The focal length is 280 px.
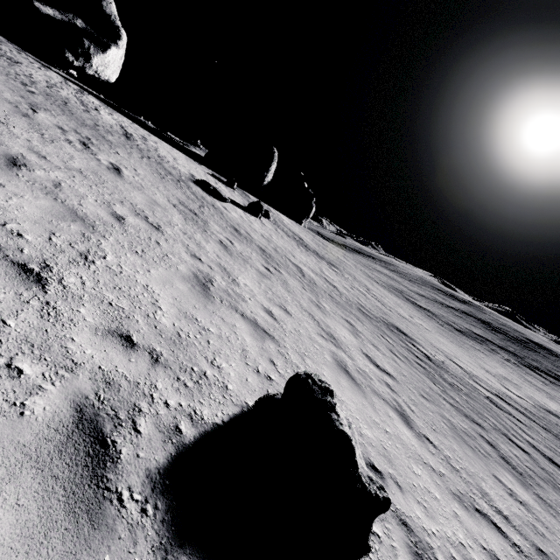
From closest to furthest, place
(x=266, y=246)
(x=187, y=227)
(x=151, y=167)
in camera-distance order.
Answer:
(x=187, y=227), (x=151, y=167), (x=266, y=246)

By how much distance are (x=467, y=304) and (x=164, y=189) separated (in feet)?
215

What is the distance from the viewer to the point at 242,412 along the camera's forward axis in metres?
3.67

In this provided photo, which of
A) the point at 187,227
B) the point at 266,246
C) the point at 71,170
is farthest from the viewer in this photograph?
the point at 266,246

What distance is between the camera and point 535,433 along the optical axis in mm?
13203

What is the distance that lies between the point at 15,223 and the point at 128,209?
3.30 metres

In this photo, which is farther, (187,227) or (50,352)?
(187,227)

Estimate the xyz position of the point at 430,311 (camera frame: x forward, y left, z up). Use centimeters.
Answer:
(3628, -1944, -414)

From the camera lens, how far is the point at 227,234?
39.3ft

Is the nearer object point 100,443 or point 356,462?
point 100,443

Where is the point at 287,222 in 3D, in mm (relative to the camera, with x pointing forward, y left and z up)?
(37594, -999, 7695)

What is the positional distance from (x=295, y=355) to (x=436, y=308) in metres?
42.1

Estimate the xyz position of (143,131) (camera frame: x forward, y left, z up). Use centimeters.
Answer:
(2258, 1097, 1196)

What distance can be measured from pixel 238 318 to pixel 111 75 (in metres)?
7.09

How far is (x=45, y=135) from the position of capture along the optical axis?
25.7ft

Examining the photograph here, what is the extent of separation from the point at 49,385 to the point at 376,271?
164 feet

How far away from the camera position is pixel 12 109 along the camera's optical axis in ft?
25.8

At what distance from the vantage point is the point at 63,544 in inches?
69.1

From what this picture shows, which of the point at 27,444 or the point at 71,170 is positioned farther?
the point at 71,170

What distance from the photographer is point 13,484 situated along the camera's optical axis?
184 centimetres

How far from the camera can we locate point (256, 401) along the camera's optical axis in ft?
13.2

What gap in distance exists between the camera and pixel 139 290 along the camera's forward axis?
4.54 metres

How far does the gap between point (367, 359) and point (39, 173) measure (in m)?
9.69
